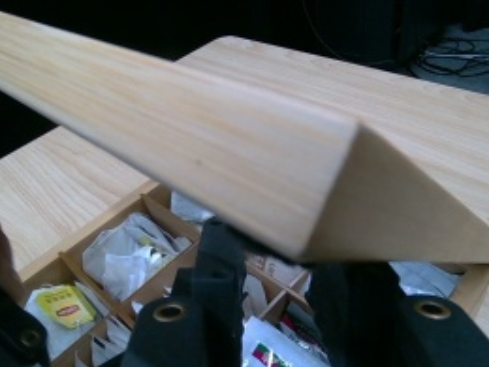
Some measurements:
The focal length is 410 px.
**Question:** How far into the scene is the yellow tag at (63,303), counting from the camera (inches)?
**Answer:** 10.0

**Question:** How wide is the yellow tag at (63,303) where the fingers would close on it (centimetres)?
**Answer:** 2.3

